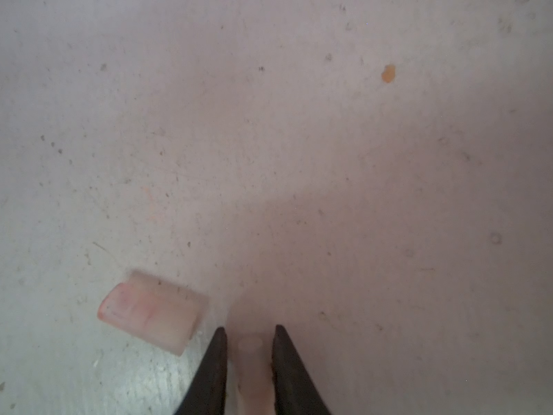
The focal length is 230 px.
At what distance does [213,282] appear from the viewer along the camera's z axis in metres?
0.10

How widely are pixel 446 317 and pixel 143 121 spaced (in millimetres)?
160

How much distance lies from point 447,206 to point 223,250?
0.330 feet

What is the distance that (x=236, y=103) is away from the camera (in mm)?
111

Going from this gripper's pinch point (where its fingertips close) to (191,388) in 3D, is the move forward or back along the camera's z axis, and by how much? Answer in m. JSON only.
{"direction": "back", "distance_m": 0.032}

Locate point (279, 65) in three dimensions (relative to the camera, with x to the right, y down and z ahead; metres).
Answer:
(0.000, -0.064, 0.114)

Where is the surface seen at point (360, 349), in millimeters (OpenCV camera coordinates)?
(35, 57, 105)

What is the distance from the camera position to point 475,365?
0.349 ft

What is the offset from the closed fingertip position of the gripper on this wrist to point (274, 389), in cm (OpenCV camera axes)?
(1.0, 2.3, 0.6)

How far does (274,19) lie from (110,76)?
0.286ft

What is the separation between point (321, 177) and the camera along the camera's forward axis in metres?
0.11

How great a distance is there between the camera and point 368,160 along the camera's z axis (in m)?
0.11

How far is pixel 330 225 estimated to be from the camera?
109 millimetres

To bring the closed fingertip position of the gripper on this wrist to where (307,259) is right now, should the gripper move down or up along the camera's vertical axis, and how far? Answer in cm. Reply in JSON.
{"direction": "up", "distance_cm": 2.9}

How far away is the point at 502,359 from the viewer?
0.11m

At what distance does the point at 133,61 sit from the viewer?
0.11m

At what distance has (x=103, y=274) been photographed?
3.95 inches

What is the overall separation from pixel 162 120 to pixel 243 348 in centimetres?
10.6

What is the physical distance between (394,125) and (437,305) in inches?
2.97

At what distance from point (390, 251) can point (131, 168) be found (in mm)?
125

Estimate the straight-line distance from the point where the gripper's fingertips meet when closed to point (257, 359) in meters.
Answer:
0.01

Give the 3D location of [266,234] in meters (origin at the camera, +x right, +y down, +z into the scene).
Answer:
(-0.005, 0.012, 0.107)
